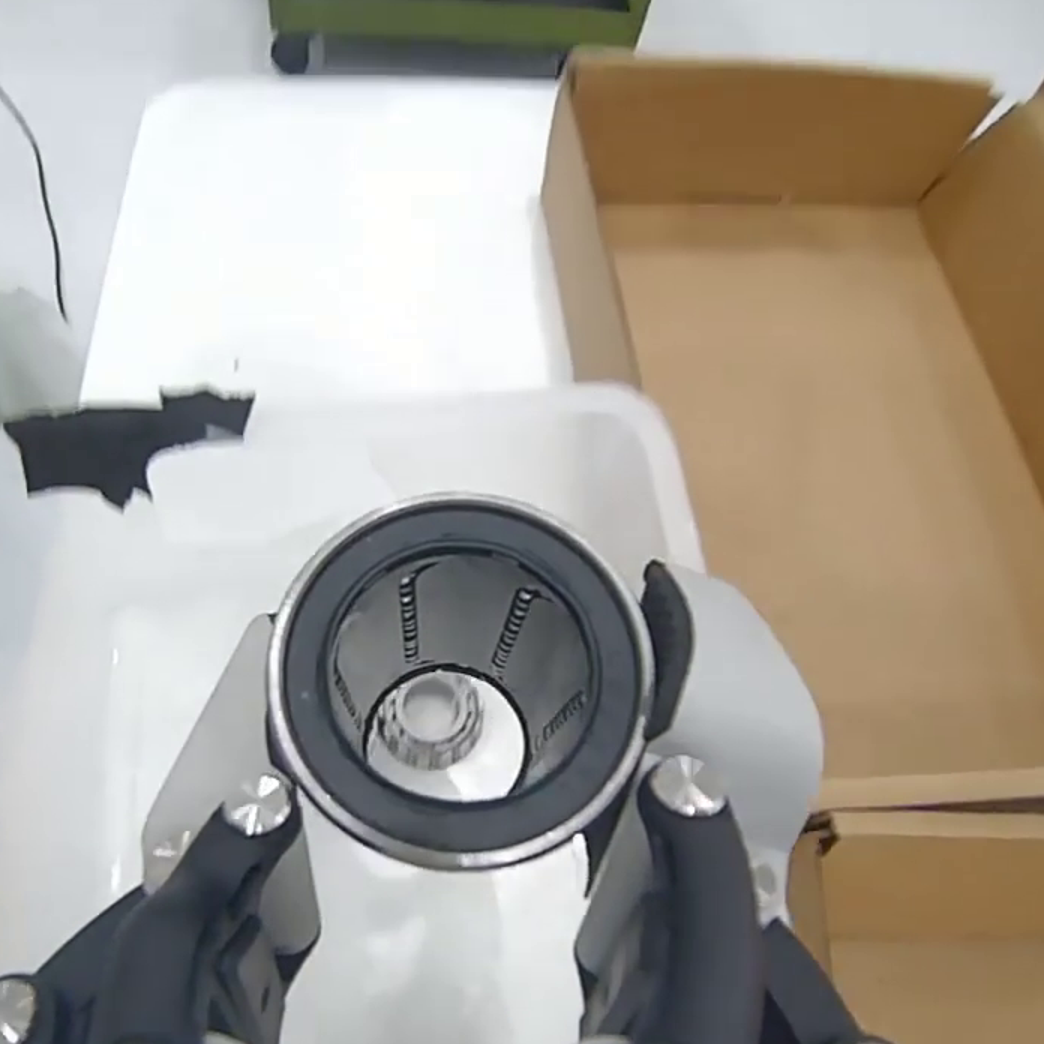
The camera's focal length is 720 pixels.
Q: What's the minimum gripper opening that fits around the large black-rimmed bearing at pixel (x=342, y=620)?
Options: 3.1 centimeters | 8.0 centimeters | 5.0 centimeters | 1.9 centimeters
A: 5.0 centimeters
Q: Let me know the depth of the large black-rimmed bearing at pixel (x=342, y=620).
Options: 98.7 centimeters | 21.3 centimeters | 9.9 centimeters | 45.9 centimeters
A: 9.9 centimeters
